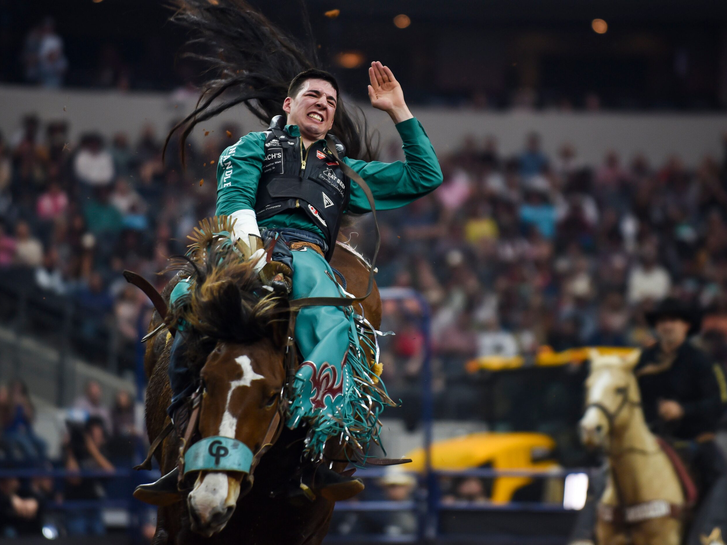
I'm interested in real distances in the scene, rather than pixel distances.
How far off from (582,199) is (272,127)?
74.8ft

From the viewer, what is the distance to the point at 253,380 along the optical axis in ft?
21.7

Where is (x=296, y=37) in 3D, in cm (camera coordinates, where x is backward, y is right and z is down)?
(-1092, -37, -130)

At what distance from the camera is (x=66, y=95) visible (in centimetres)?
3047

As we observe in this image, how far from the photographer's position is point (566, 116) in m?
35.2

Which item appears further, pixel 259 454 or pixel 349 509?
pixel 349 509

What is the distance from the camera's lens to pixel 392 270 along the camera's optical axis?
2658cm

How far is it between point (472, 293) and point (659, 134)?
33.4 feet

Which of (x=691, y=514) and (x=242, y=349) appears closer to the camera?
(x=242, y=349)

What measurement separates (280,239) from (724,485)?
6.97 m

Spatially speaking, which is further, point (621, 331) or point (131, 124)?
point (131, 124)

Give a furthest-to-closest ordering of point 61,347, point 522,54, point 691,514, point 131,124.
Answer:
point 522,54
point 131,124
point 61,347
point 691,514

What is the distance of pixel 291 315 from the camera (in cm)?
711

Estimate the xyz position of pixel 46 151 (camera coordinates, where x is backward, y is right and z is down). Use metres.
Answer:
(-26.88, -4.29, -1.64)

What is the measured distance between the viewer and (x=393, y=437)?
21029 mm

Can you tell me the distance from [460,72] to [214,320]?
30.3m

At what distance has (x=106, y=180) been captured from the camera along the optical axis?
26.7 metres

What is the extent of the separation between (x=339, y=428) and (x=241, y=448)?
0.80 metres

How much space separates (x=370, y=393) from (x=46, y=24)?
22.8 meters

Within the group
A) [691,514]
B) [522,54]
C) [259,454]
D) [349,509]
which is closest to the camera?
[259,454]

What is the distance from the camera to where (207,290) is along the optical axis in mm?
6911

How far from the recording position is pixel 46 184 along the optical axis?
26079 mm

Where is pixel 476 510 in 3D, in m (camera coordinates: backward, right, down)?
(-17.20, 0.98, 2.07)
